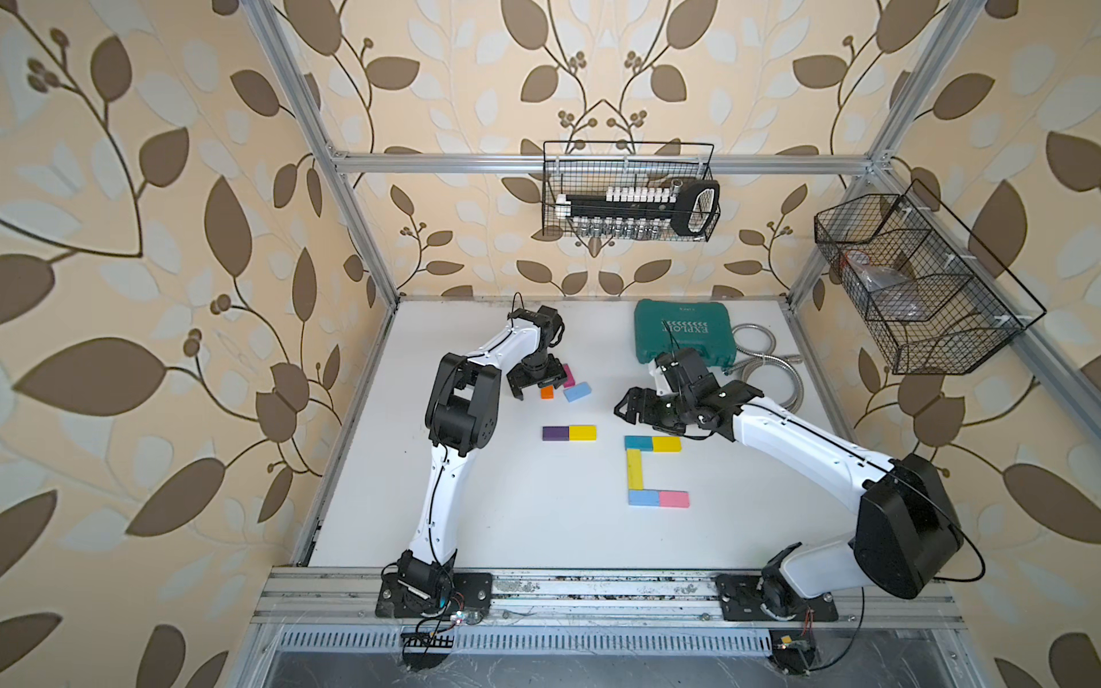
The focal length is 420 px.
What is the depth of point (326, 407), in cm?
96.2
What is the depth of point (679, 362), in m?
0.66
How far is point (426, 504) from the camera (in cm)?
64.2
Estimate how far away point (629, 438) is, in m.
0.95
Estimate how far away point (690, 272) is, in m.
1.20
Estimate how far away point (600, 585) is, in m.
0.76
